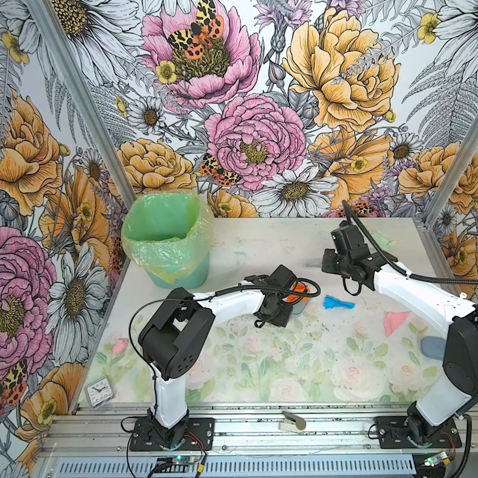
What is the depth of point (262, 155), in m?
1.047
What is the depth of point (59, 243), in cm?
79.1
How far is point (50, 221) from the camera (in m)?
0.759
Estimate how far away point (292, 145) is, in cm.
101.6
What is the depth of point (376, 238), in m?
1.150
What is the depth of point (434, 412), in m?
0.622
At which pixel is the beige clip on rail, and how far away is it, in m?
(290, 422), 0.754 m
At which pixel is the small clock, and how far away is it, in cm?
(99, 392), 79.3 cm
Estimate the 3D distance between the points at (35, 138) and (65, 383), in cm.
63.0
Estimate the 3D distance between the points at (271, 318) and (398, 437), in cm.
42.4
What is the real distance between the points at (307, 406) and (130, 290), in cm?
66.7
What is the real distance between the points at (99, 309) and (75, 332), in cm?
12.8
